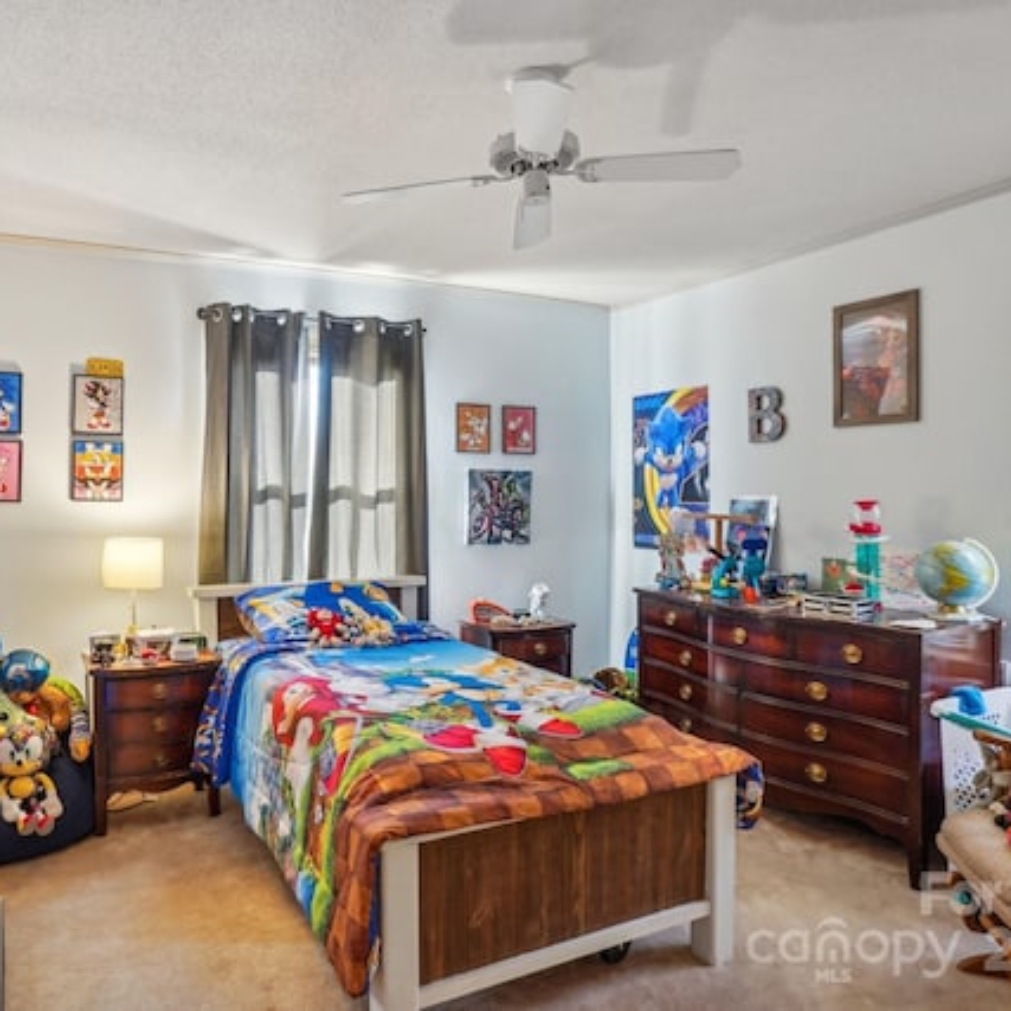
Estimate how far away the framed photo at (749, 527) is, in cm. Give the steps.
Edges: (764, 495), (764, 568)
True span ≈ 37.5 cm
Span in pixels = 568 - 495 = 73 px
Focal length ≈ 780 px
Distance from the camera = focal length * true span / span in pixels = 780 * 37.5 / 73 = 400.7 cm
